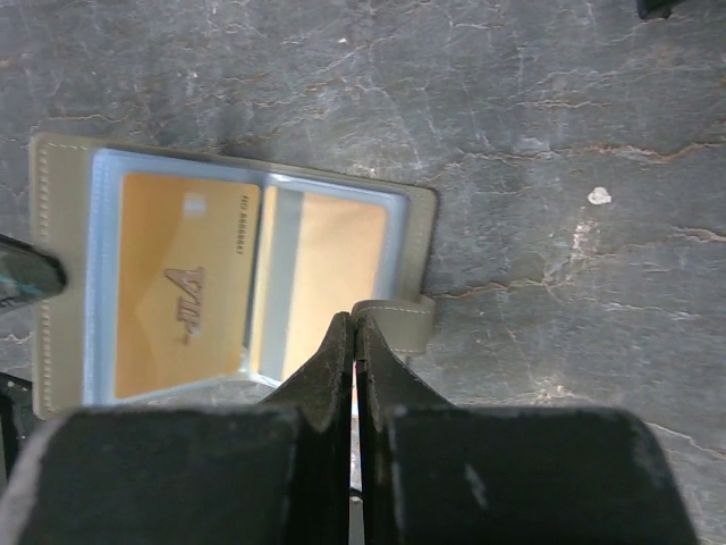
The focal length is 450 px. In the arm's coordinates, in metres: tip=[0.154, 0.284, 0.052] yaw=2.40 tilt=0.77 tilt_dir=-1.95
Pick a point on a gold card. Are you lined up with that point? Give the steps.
Gold card: at (182, 284)
Going straight down, the gripper lands at: (384, 301)
Error right in the picture ≈ -0.072 m
Error up in the picture ≈ 0.010 m
Picture right, in the arm's axes = (cos(yaw), sin(yaw)) = (cos(2.40), sin(2.40)) = (-0.737, 0.675)
Picture up, in the arm's axes = (-sin(yaw), cos(yaw)) = (-0.675, -0.737)
Move = error right * picture right + error up * picture up = -0.072 * (-0.737, 0.675) + 0.010 * (-0.675, -0.737) = (0.046, -0.056) m
Target = tip + move = (0.154, 0.284) + (0.046, -0.056) = (0.200, 0.228) m
Length of the move = sqrt(0.046^2 + (-0.056)^2) = 0.072 m
Lined up (within 0.02 m)? 0.072 >= 0.02, so no
